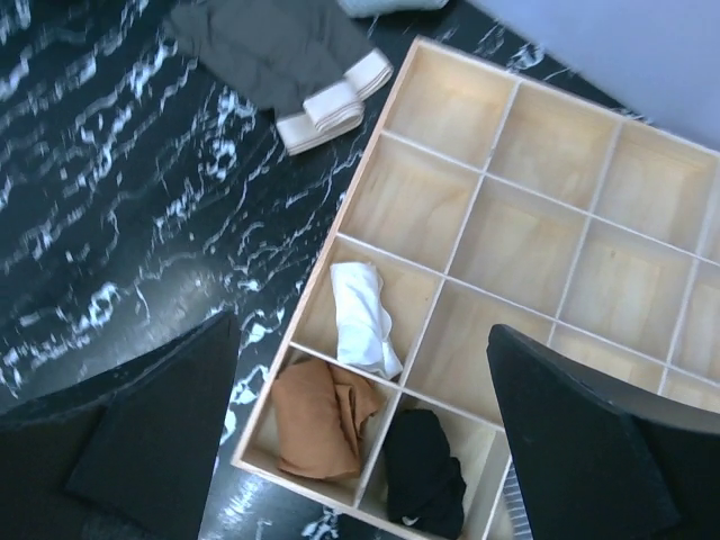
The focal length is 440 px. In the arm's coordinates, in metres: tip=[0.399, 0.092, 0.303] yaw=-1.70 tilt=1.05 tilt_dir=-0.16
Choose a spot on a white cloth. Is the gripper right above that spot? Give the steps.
White cloth: pixel (363, 321)
Where the gripper would land: (351, 345)
Error right in the picture ≈ 0.012 m
Error up in the picture ≈ 0.022 m
Picture right, in the arm's axes = (cos(yaw), sin(yaw)) = (cos(-1.70), sin(-1.70)) = (-0.129, -0.992)
Picture up, in the arm's axes = (-sin(yaw), cos(yaw)) = (0.992, -0.129)
Move = error right × picture right + error up × picture up = 0.012 × (-0.129, -0.992) + 0.022 × (0.992, -0.129) = (0.020, -0.015) m
New position = tip + move = (0.399, 0.092) + (0.020, -0.015) = (0.419, 0.077) m
Length of the move = √(0.020² + (-0.015)²) = 0.025 m
Lined up (within 0.02 m)? 0.025 ≥ 0.02, so no
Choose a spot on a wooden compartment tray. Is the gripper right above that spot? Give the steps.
Wooden compartment tray: pixel (509, 201)
Where the gripper would land: (351, 345)
Error right in the picture ≈ 0.165 m
Error up in the picture ≈ 0.145 m
Picture right, in the arm's axes = (cos(yaw), sin(yaw)) = (cos(-1.70), sin(-1.70)) = (-0.129, -0.992)
Picture up, in the arm's axes = (-sin(yaw), cos(yaw)) = (0.992, -0.129)
Move = error right × picture right + error up × picture up = 0.165 × (-0.129, -0.992) + 0.145 × (0.992, -0.129) = (0.123, -0.182) m
New position = tip + move = (0.399, 0.092) + (0.123, -0.182) = (0.522, -0.090) m
Length of the move = √(0.123² + (-0.182)²) = 0.220 m
Lined up (within 0.02 m)? 0.220 ≥ 0.02, so no
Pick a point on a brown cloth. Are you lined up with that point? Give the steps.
Brown cloth: pixel (323, 402)
Where the gripper would land: (351, 345)
Error right in the picture ≈ -0.024 m
Error up in the picture ≈ -0.049 m
Picture right, in the arm's axes = (cos(yaw), sin(yaw)) = (cos(-1.70), sin(-1.70)) = (-0.129, -0.992)
Picture up, in the arm's axes = (-sin(yaw), cos(yaw)) = (0.992, -0.129)
Move = error right × picture right + error up × picture up = -0.024 × (-0.129, -0.992) + (-0.049) × (0.992, -0.129) = (-0.046, 0.030) m
New position = tip + move = (0.399, 0.092) + (-0.046, 0.030) = (0.353, 0.122) m
Length of the move = √((-0.046)² + 0.030²) = 0.055 m
Lined up (within 0.02 m)? 0.055 ≥ 0.02, so no
